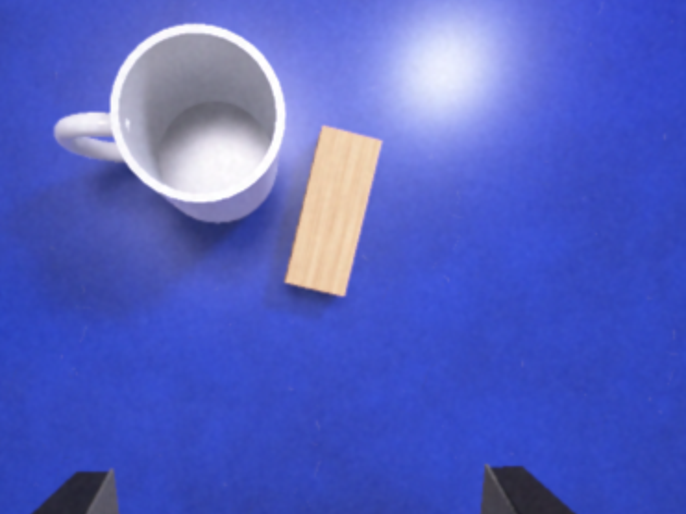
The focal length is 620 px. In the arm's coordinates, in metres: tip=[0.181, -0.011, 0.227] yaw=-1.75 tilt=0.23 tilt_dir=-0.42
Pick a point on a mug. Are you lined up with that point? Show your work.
Mug: pixel (191, 122)
Spot straight below the gripper: (274, 350)
Gap right in the image ≈ -0.047 m
Gap up in the image ≈ 0.136 m
Image right, in the arm's axes = (cos(yaw), sin(yaw)) = (cos(-1.75), sin(-1.75)) = (-0.178, -0.984)
Image up, in the arm's axes = (-sin(yaw), cos(yaw)) = (0.984, -0.178)
Move = gap right · image right + gap up · image up = -0.047 · (-0.178, -0.984) + 0.136 · (0.984, -0.178) = (0.142, 0.022) m
Goal = tip + move = (0.181, -0.011) + (0.142, 0.022) = (0.323, 0.011) m
Length of the move = √(0.142² + 0.022²) = 0.144 m
Lined up (within 0.02 m)? 0.144 ≥ 0.02, so no
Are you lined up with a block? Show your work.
Block: pixel (331, 211)
Spot straight below the gripper: (274, 350)
Gap right in the image ≈ 0.033 m
Gap up in the image ≈ 0.081 m
Image right, in the arm's axes = (cos(yaw), sin(yaw)) = (cos(-1.75), sin(-1.75)) = (-0.178, -0.984)
Image up, in the arm's axes = (-sin(yaw), cos(yaw)) = (0.984, -0.178)
Move = gap right · image right + gap up · image up = 0.033 · (-0.178, -0.984) + 0.081 · (0.984, -0.178) = (0.074, -0.047) m
Goal = tip + move = (0.181, -0.011) + (0.074, -0.047) = (0.255, -0.058) m
Length of the move = √(0.074² + (-0.047)²) = 0.088 m
Lined up (within 0.02 m)? 0.088 ≥ 0.02, so no
